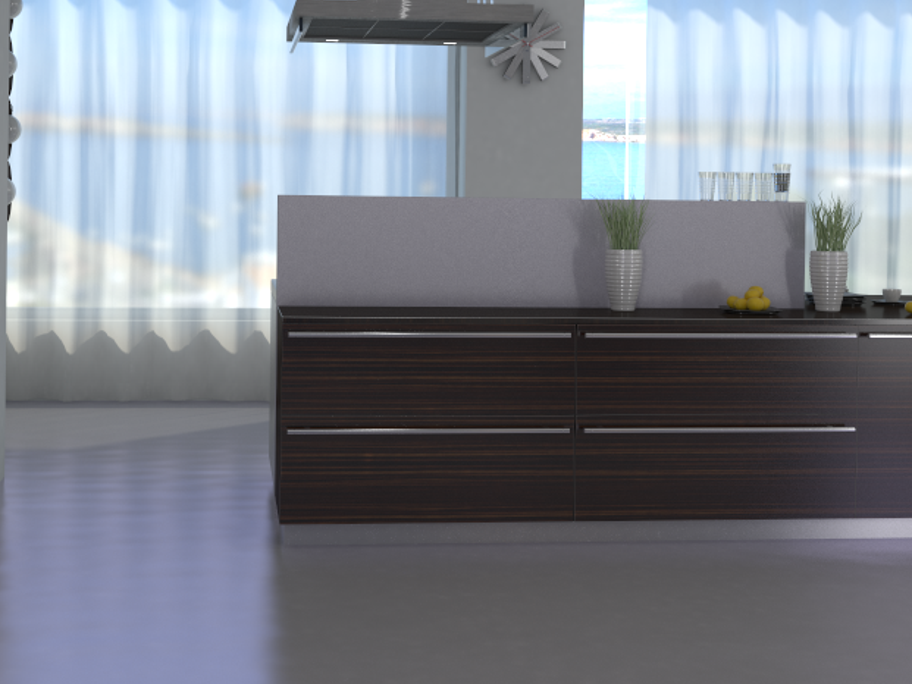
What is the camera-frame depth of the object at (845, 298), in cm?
569.4
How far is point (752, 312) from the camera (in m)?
5.187
